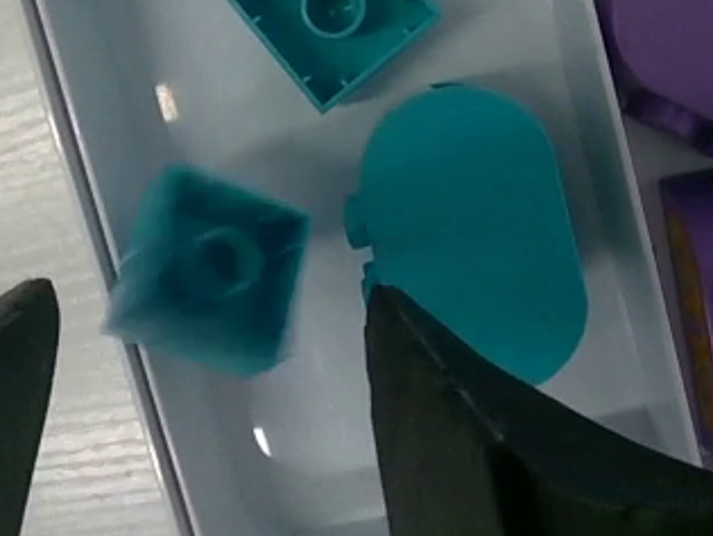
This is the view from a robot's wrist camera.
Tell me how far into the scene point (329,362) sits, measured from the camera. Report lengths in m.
about 0.221 meters
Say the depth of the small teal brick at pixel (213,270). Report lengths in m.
about 0.158 meters
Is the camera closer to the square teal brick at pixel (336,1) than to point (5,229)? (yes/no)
yes
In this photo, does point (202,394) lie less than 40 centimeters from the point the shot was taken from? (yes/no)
yes
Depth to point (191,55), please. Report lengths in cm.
about 20.5 centimeters
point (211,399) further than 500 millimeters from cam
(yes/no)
no
